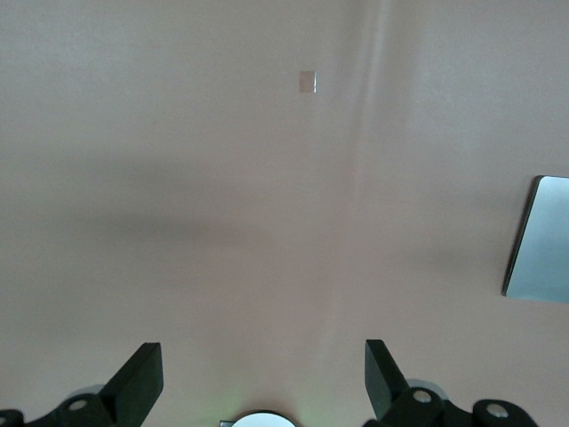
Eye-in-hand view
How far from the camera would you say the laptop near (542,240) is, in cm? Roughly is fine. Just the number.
55

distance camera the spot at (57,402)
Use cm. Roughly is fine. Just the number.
66

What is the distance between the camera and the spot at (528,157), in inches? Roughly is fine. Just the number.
21

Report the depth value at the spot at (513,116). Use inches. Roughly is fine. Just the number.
20

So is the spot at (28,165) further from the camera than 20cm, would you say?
Yep

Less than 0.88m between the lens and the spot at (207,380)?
Yep

